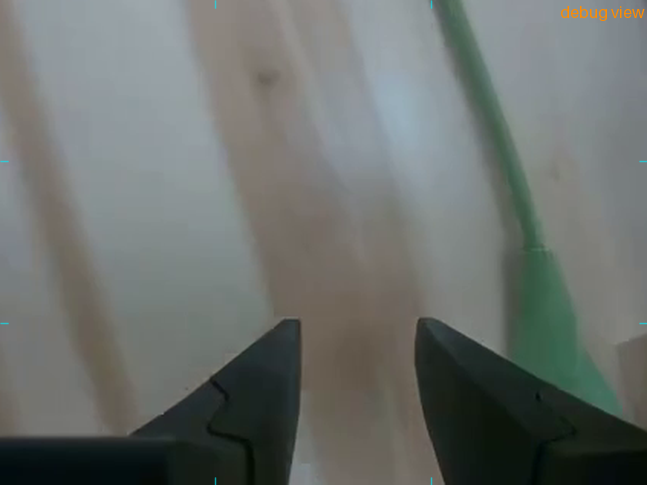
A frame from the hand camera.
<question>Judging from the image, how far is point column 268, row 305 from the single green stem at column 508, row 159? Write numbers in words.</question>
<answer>Seven centimetres.</answer>
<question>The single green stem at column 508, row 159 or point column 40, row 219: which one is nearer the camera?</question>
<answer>Point column 40, row 219.</answer>
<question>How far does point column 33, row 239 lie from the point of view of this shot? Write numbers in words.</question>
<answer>Eleven centimetres.</answer>
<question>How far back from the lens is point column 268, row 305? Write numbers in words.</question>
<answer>Twelve centimetres.</answer>
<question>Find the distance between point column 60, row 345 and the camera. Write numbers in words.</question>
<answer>Eleven centimetres.</answer>
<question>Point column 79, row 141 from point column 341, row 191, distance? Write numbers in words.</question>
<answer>Six centimetres.</answer>
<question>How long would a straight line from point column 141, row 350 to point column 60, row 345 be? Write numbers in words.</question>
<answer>Two centimetres.</answer>
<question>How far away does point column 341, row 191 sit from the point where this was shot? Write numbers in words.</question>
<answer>Twelve centimetres.</answer>
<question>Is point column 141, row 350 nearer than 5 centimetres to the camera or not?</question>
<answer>No.</answer>
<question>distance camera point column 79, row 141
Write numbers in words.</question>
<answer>Eleven centimetres.</answer>
